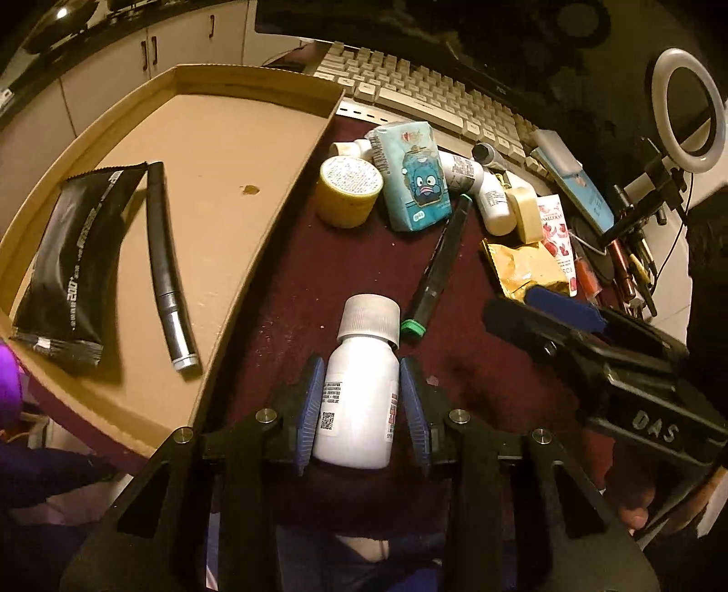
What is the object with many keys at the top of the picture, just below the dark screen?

It is a computer keyboard.

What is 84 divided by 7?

12

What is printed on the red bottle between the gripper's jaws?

The bottle is white, with small dark print and a square code.

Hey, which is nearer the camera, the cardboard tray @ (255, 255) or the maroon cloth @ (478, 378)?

The cardboard tray is in front.

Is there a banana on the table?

No, there is no banana on the table.

